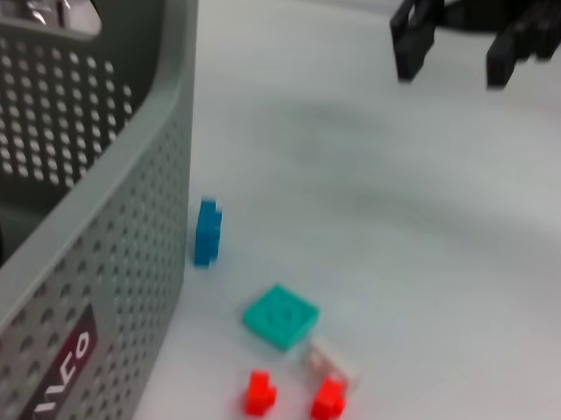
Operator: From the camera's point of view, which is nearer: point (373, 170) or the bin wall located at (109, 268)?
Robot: the bin wall located at (109, 268)
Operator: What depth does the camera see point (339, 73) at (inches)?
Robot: 25.1 inches
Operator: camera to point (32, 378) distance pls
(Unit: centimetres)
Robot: 16.7 centimetres
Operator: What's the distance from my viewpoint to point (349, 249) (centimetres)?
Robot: 41.3 centimetres
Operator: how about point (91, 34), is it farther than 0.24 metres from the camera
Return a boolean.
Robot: true
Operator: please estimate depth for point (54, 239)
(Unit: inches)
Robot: 6.1 inches
